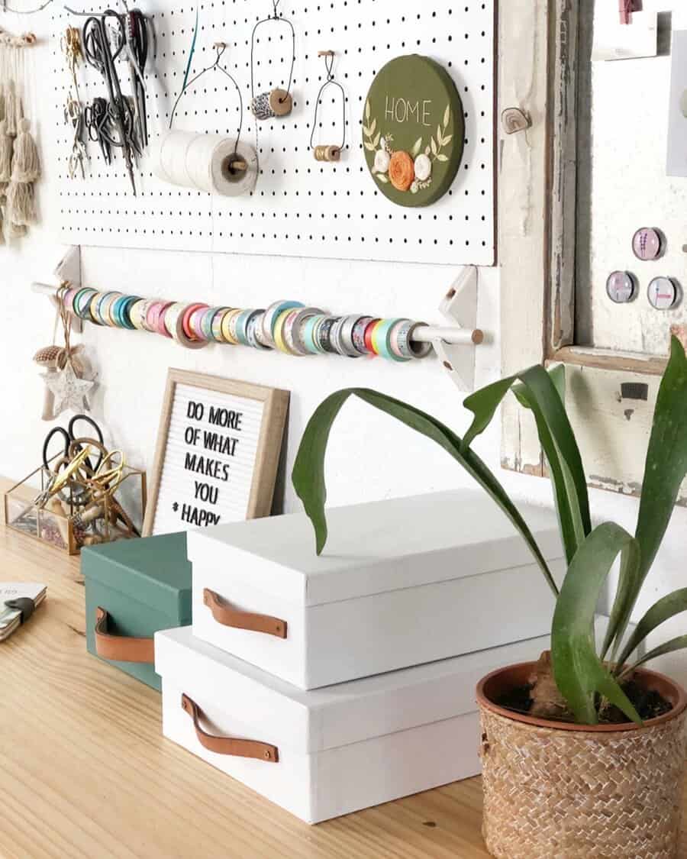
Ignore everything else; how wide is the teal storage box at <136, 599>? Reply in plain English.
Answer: Around 0.16 m across.
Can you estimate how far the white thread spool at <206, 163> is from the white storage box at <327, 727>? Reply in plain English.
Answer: Roughly 0.85 m.
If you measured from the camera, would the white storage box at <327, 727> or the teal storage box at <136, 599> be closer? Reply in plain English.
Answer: It's the white storage box.
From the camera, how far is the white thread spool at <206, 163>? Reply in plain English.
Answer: The depth is 2.45 m.
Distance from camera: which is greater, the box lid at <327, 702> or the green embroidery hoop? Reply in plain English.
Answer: That would be the green embroidery hoop.
